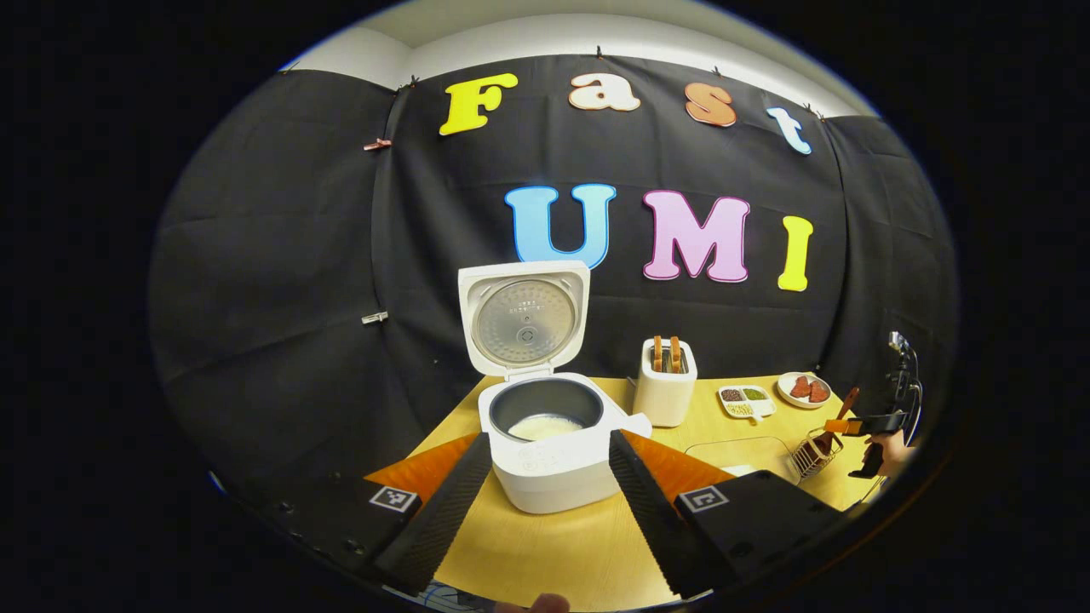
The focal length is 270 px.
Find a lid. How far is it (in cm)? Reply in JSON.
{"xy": [524, 296], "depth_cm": 47.8}
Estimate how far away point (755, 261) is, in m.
0.683
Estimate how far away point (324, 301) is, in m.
0.641
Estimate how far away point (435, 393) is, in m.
0.987
